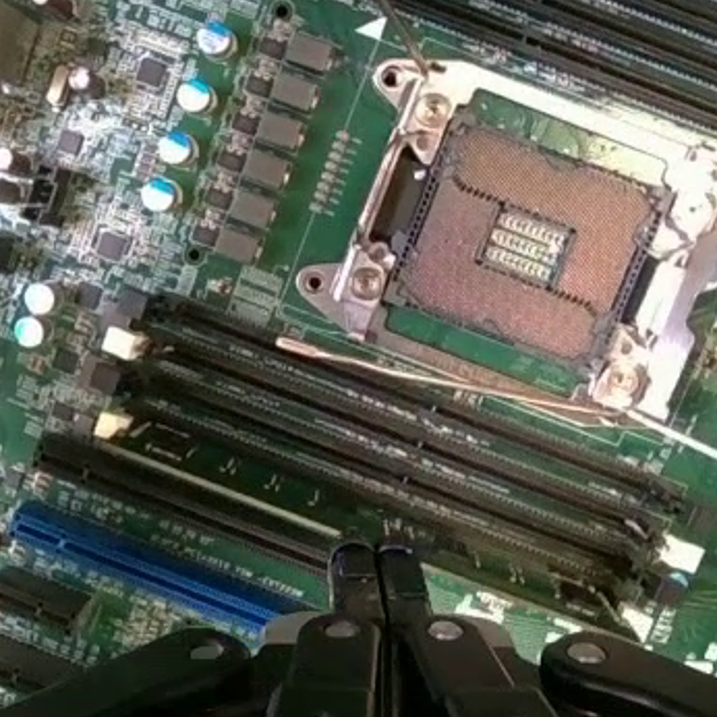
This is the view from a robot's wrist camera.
**Question:** I want to know how far the empty processor socket is from the camera. In centimeters, please.
**Answer:** 21.1 cm.

**Question:** Ignore everything else; how wide is the empty processor socket? In centimeters, please.
**Answer:** 5.9 cm.

